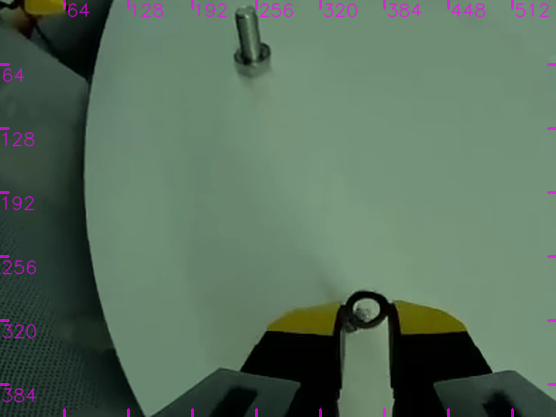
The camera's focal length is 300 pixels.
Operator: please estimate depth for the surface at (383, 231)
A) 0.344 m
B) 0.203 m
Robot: B
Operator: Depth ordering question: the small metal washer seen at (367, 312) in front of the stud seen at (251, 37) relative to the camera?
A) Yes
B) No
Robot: A
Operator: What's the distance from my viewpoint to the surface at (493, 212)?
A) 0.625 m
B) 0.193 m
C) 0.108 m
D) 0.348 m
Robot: B
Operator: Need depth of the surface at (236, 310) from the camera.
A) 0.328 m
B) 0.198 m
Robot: B
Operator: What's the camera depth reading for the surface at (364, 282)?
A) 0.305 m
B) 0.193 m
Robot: B
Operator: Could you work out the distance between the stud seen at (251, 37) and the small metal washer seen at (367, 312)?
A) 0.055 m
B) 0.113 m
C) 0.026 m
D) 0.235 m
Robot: D
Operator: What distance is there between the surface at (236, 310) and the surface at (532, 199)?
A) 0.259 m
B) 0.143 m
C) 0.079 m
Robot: A
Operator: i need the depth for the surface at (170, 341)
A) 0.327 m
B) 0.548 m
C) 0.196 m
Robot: C
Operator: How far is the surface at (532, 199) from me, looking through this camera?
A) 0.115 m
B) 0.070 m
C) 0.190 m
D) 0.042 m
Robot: C
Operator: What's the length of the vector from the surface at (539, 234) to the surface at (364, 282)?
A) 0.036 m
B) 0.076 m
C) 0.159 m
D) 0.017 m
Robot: C
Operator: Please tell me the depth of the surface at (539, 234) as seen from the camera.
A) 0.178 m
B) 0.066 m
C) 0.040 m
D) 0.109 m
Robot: A
